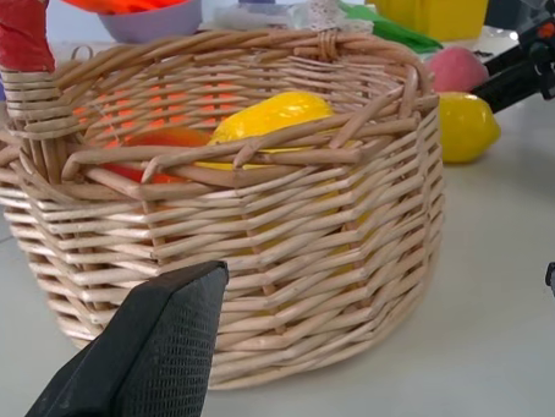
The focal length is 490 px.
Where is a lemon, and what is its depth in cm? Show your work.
Pixel: (471, 131)
Endpoints: (470, 94), (470, 162)
Size in the image = 162 - 94 = 68 px
Physical size ≈ 4.9 cm
Distance = focal length × physical size / size in the image = 490 × 4.9 / 68 = 35.3 cm
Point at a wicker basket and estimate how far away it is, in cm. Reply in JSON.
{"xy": [324, 229], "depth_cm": 16.9}
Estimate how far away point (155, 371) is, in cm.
6.9
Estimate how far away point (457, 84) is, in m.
0.391
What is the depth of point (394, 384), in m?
0.204
